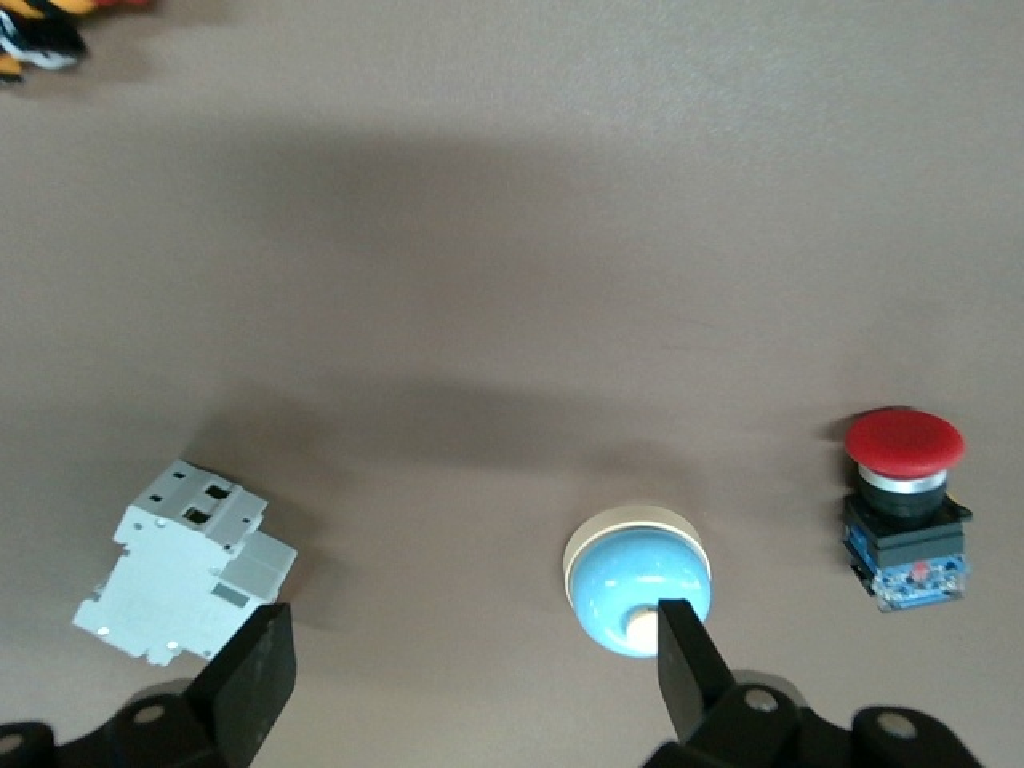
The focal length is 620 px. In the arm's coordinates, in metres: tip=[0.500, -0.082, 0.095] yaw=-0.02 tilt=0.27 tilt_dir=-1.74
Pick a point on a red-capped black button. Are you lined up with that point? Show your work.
Red-capped black button: pixel (901, 444)
Going straight down, the gripper lands at: (497, 439)
Error right in the picture ≈ 0.150 m
Error up in the picture ≈ 0.011 m
Picture right, in the arm's axes = (cos(yaw), sin(yaw)) = (cos(-0.02), sin(-0.02)) = (1.000, -0.020)
Picture up, in the arm's axes = (-sin(yaw), cos(yaw)) = (0.020, 1.000)
Move = error right × picture right + error up × picture up = 0.150 × (1.000, -0.020) + 0.011 × (0.020, 1.000) = (0.150, 0.008) m
Target = tip + move = (0.500, -0.082) + (0.150, 0.008) = (0.650, -0.074) m
Length of the move = √(0.150² + 0.008²) = 0.150 m
Lined up (within 0.02 m)? 0.150 ≥ 0.02, so no
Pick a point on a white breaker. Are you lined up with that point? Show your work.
White breaker: pixel (197, 567)
Going straight down, the gripper lands at: (497, 439)
Error right in the picture ≈ -0.118 m
Error up in the picture ≈ -0.040 m
Picture right, in the arm's axes = (cos(yaw), sin(yaw)) = (cos(-0.02), sin(-0.02)) = (1.000, -0.020)
Picture up, in the arm's axes = (-sin(yaw), cos(yaw)) = (0.020, 1.000)
Move = error right × picture right + error up × picture up = -0.118 × (1.000, -0.020) + (-0.040) × (0.020, 1.000) = (-0.119, -0.038) m
Target = tip + move = (0.500, -0.082) + (-0.119, -0.038) = (0.381, -0.120) m
Length of the move = √((-0.119)² + (-0.038)²) = 0.125 m
Lined up (within 0.02 m)? 0.125 ≥ 0.02, so no
